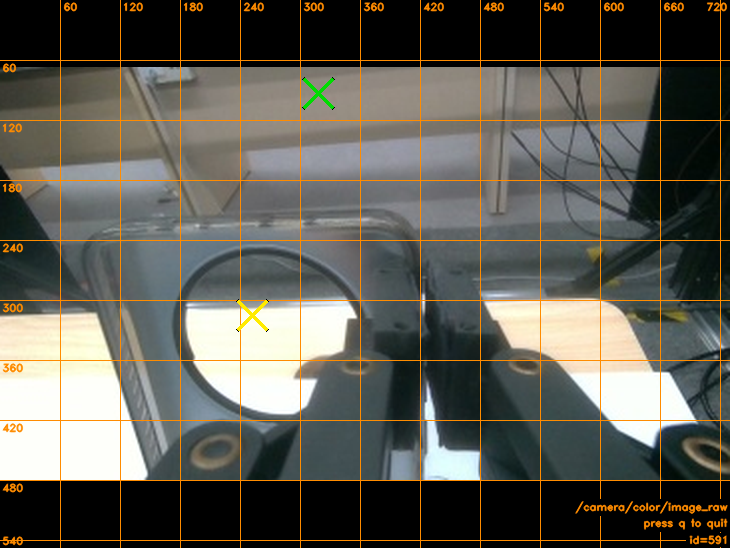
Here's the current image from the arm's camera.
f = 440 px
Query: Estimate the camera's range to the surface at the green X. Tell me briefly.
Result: Somewhere near 1.4 metres.
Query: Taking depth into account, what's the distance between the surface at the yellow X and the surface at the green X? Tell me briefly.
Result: It's about 1.2 metres.
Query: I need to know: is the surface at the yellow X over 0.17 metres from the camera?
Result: Yes.
